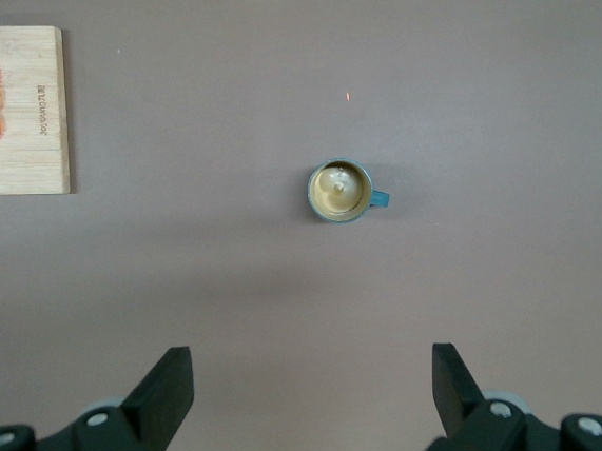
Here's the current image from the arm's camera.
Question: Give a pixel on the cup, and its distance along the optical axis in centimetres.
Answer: x=341, y=190, 60.0 centimetres

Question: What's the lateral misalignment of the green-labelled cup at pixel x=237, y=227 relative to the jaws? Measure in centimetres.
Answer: no green-labelled cup visible

